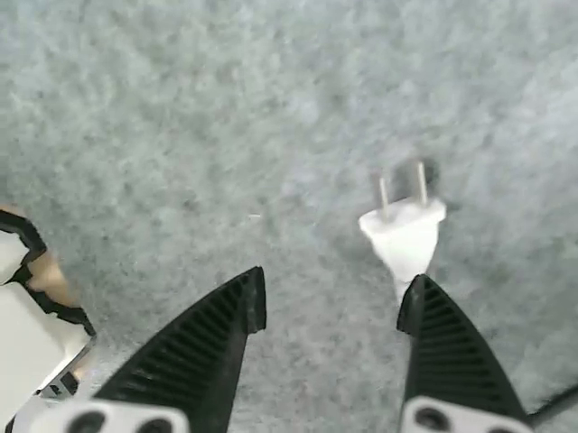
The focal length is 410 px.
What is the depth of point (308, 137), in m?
0.130
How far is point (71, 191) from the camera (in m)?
0.162
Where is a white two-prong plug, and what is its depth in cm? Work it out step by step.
Pixel: (404, 232)
Edges: (372, 245), (446, 208)
Apparent size = sqrt((446 - 372)**2 + (245 - 208)**2) = 83 px
True size ~ 2.7 cm
Depth = focal length * true size / apparent size = 410 * 2.7 / 83 = 13.3 cm
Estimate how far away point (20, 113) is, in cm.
14.9
